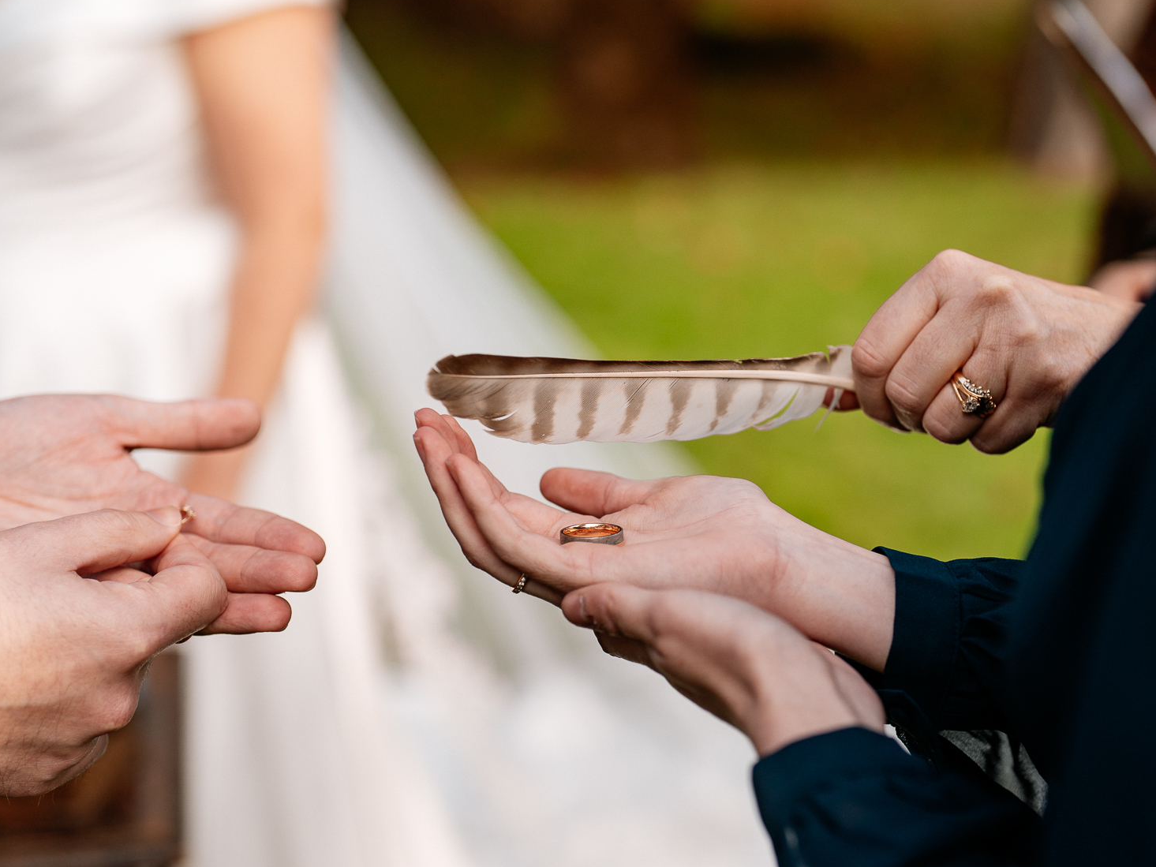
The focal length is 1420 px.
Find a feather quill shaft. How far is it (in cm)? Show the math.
Position in the image: (634, 395)
Edges: (436, 397), (851, 386)
Apparent span = sqrt((851 - 436)^2 + (397 - 386)^2) = 415 px
Physical span: about 15.5 cm
Distance = focal length * physical span / apparent span = 1420 * 15.5 / 415 = 53.0 cm
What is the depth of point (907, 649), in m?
0.48
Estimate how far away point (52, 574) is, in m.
0.48
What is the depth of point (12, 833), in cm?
66.5
